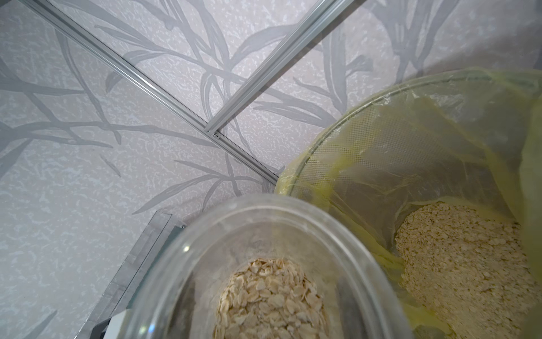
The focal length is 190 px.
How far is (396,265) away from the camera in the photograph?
1.176ft

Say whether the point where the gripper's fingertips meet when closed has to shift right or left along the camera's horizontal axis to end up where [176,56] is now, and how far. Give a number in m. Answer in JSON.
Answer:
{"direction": "left", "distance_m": 0.230}

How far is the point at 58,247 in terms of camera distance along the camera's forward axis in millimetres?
452

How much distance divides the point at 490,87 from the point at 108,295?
2.513 feet

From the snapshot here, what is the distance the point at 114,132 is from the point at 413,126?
699mm

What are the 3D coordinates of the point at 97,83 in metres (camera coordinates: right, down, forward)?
(-0.478, -0.233, 0.545)

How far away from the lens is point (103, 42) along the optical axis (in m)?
0.54

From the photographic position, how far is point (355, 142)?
0.30 meters

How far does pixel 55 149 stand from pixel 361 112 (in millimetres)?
693

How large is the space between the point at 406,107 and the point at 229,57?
0.37 metres

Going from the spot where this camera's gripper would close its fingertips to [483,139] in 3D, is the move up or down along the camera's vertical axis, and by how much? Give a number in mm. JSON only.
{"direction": "up", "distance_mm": 79}

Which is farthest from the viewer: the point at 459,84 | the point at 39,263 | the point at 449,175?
the point at 39,263

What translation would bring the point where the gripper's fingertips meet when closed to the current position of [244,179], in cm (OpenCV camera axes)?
(-8.1, -1.9, 67.8)

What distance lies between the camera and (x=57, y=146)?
47.8cm

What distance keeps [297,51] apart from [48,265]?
69.4cm

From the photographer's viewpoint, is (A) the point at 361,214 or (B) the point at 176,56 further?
(B) the point at 176,56

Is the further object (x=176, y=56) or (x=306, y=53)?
(x=176, y=56)

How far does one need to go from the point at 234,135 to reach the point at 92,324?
1.989 ft

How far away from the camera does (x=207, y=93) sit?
56.5 cm

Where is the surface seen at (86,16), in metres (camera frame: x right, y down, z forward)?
(-0.453, -0.366, 0.484)

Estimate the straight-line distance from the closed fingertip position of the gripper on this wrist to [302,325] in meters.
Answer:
0.03

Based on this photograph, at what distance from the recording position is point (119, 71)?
571 mm

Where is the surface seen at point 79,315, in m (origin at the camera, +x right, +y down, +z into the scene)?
(-0.444, 0.323, 0.455)

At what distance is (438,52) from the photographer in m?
0.30

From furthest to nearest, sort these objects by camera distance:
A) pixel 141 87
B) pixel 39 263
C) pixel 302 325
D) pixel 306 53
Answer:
pixel 141 87
pixel 39 263
pixel 306 53
pixel 302 325

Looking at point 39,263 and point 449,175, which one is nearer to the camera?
point 449,175

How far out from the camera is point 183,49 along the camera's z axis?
46.7cm
